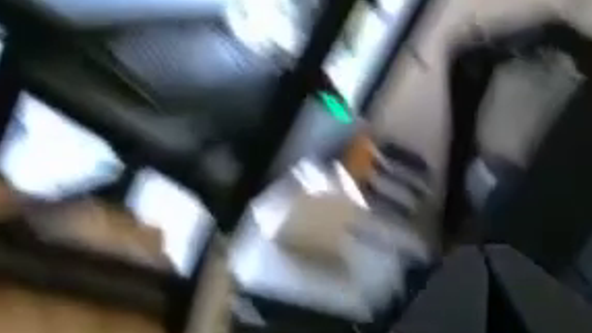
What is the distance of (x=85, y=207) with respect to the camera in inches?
32.10

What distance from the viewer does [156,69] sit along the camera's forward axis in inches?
39.74

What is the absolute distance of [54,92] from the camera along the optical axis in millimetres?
907

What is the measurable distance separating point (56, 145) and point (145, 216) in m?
0.17

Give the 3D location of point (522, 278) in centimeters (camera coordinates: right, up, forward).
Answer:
(3.1, -1.5, 8.7)

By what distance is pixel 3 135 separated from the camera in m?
0.93

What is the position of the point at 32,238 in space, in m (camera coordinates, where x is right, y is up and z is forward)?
(-0.253, -0.071, 0.711)

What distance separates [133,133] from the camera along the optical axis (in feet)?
2.92

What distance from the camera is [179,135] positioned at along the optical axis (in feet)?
3.01

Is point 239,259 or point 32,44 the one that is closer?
point 239,259

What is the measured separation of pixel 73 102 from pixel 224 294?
1.248ft

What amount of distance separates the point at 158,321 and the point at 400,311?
0.868ft

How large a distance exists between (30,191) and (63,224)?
6.4 cm

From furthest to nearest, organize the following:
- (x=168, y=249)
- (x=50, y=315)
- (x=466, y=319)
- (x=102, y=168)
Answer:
(x=102, y=168) > (x=168, y=249) > (x=50, y=315) > (x=466, y=319)

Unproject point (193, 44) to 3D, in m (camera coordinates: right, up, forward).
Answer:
(-0.165, 0.206, 1.169)

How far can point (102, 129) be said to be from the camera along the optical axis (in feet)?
2.96

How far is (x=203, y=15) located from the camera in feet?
4.02

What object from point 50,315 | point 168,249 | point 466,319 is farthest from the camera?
point 168,249

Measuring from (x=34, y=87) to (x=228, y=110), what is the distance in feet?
0.86

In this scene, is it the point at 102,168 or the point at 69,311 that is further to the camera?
the point at 102,168

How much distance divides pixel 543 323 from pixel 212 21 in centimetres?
124.6

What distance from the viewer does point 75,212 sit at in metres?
0.79
